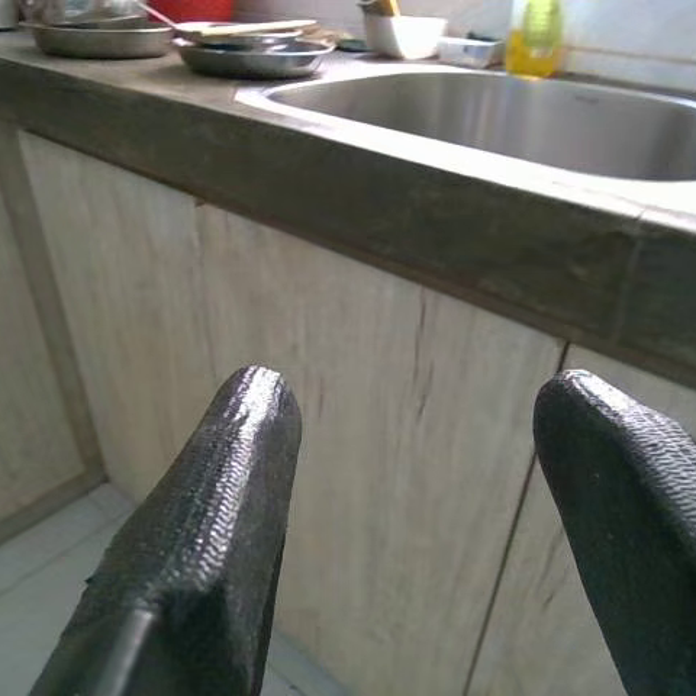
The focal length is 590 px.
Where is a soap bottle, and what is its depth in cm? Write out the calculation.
Location: (535, 36)
Endpoints: (508, 35), (562, 39)
Size in the image = √((562 − 508)² + (39 − 35)²) = 54 px
Physical size ≈ 7.2 cm
Depth = focal length × physical size / size in the image = 590 × 7.2 / 54 = 78.7 cm
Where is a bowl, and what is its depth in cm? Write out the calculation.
Location: (398, 36)
Endpoints: (365, 36), (439, 38)
Size in the image = √((439 − 365)² + (38 − 36)²) = 74 px
Physical size ≈ 11.3 cm
Depth = focal length × physical size / size in the image = 590 × 11.3 / 74 = 90.1 cm
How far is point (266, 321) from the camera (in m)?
0.592
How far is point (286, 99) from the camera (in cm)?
64.3
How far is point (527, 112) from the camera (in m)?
0.830
